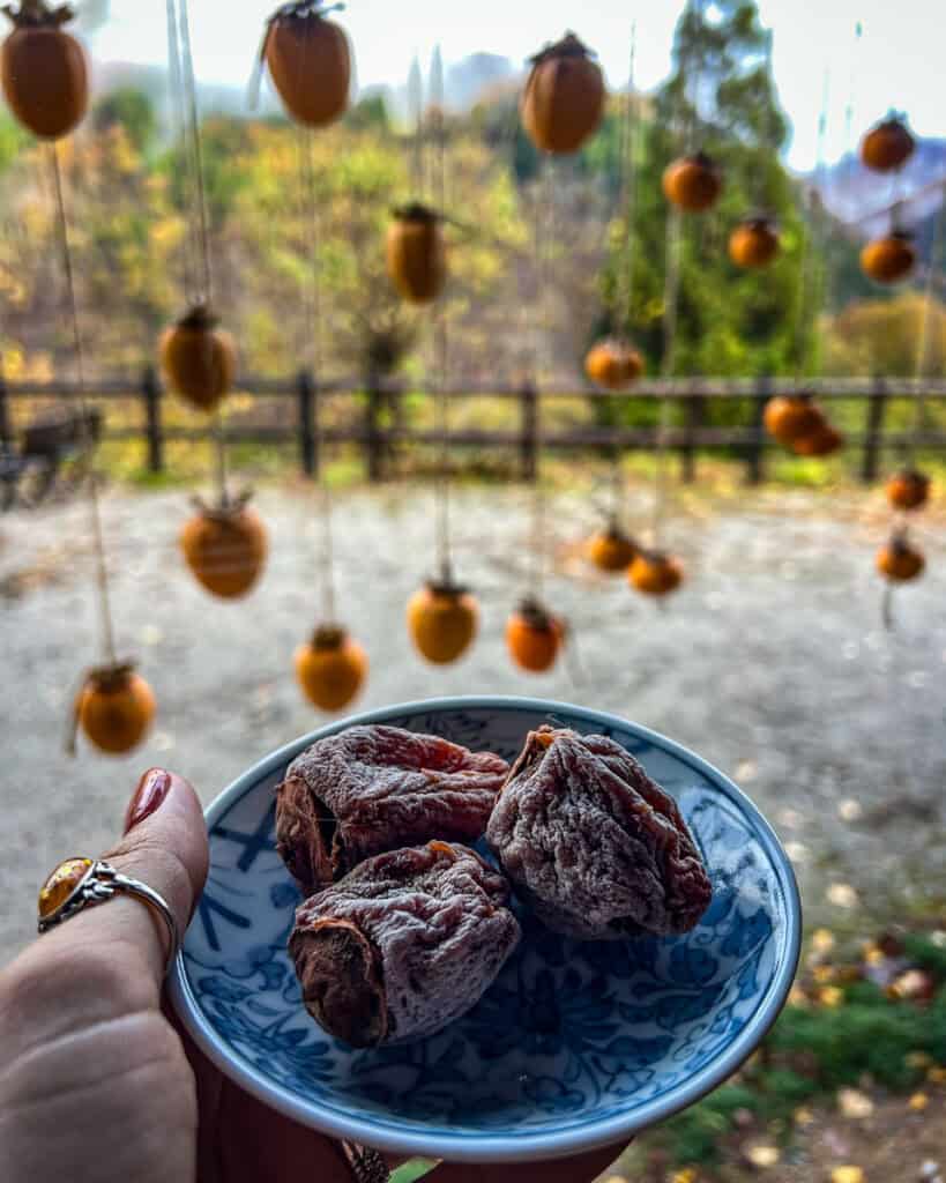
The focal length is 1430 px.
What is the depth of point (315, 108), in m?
0.458
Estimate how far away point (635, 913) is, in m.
0.295
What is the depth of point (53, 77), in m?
0.432
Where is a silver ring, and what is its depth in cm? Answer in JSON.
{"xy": [96, 891], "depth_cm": 28.9}
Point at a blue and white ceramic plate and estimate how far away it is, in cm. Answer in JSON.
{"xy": [541, 1005], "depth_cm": 29.8}
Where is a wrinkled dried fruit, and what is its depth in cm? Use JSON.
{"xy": [380, 797], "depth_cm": 30.8}
